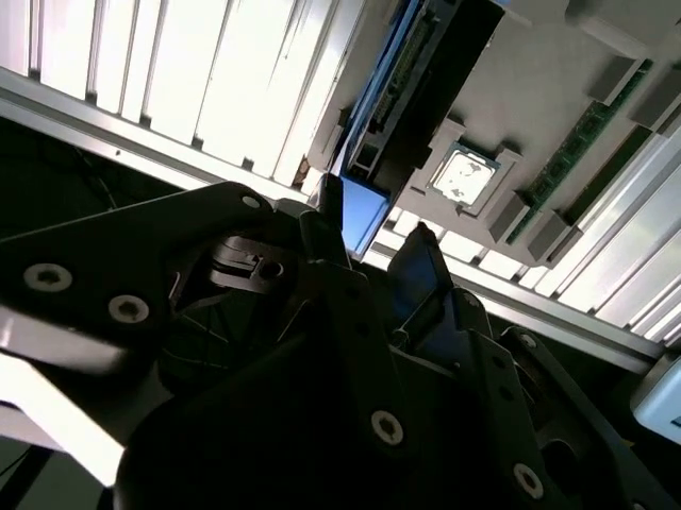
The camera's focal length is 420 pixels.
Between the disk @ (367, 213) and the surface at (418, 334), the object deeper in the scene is the disk @ (367, 213).
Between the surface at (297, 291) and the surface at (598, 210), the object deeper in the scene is the surface at (598, 210).
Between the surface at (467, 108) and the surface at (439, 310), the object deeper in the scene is the surface at (467, 108).
